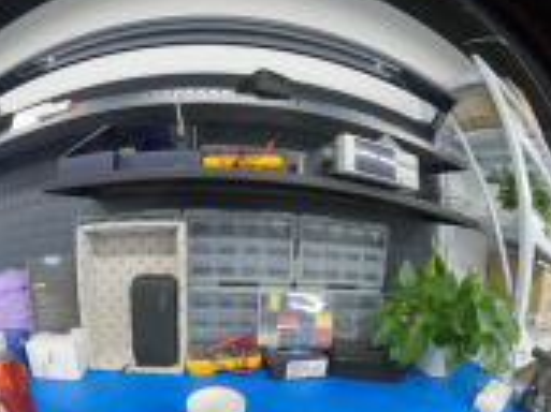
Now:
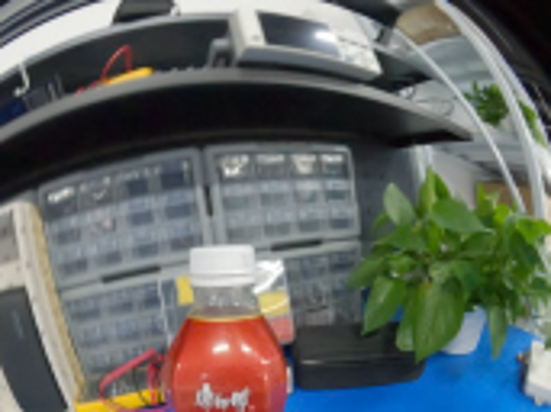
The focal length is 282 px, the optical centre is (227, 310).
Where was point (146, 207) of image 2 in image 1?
[258, 244]
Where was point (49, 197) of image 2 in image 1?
[193, 220]
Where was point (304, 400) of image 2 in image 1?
[332, 384]
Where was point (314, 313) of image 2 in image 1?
[344, 332]
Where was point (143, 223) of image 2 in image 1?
[254, 254]
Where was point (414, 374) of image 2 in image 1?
[398, 379]
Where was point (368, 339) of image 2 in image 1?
[375, 352]
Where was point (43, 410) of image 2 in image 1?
[155, 363]
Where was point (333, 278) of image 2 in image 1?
[360, 311]
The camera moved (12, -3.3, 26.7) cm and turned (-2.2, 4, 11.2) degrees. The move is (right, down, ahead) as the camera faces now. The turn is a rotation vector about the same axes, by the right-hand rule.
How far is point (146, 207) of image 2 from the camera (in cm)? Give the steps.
Match in image 1: (258, 244)
Lens distortion: too large to triangulate
Estimated depth ~ 41.1 cm
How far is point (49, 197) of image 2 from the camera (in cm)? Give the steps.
Match in image 1: (193, 220)
Lens distortion: too large to triangulate
Estimated depth ~ 36.8 cm
